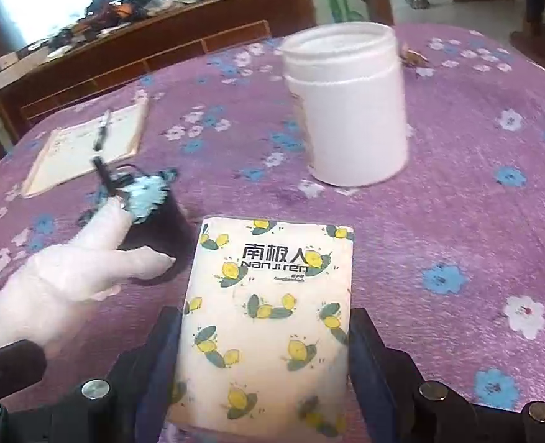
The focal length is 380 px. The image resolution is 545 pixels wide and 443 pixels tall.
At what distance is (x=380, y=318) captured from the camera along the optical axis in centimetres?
19.2

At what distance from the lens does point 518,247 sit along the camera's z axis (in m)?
0.199

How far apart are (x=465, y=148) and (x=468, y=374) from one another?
20.0cm

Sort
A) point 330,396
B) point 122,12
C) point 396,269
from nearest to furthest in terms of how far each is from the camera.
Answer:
point 330,396
point 396,269
point 122,12

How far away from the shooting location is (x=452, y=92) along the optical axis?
0.365m

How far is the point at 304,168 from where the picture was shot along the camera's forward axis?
1.046 feet

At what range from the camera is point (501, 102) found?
0.329 metres

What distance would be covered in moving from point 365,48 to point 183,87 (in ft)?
1.328

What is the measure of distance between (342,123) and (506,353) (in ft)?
0.581

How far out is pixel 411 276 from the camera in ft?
0.678

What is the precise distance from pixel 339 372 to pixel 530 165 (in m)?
0.251

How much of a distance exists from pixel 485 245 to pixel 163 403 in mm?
201

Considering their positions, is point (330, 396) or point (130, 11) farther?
point (130, 11)

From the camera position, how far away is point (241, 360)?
10.5cm

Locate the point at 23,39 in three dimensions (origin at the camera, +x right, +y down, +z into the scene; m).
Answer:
(-1.049, -0.771, 1.229)

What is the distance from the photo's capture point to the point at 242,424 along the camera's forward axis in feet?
0.312

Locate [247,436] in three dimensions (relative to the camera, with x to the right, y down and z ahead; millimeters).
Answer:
(-6, 60, 94)

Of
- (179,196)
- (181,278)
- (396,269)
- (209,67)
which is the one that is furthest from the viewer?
(209,67)

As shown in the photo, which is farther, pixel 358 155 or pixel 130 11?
pixel 130 11

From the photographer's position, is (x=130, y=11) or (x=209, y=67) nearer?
(x=209, y=67)

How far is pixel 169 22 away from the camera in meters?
1.024

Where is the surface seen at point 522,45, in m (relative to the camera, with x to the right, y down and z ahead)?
(1.939, -1.339, 2.236)

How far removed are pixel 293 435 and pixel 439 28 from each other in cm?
67.2
